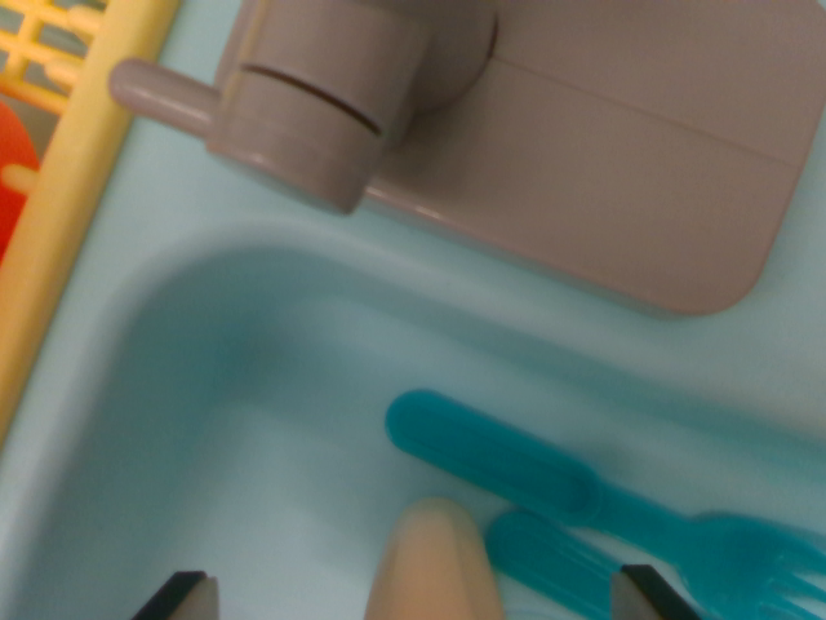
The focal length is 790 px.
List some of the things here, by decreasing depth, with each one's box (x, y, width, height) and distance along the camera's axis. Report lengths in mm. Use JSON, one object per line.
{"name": "teal plastic utensil", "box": [485, 512, 136, 108], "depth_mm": 183}
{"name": "teal plastic utensil", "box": [386, 391, 440, 229], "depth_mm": 179}
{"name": "light blue toy sink", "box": [0, 123, 826, 497], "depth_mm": 175}
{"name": "red plastic object", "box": [0, 102, 39, 158], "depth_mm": 138}
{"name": "yellow plastic dish rack", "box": [0, 0, 179, 444], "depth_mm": 126}
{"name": "brown toy faucet", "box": [110, 0, 386, 213], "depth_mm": 80}

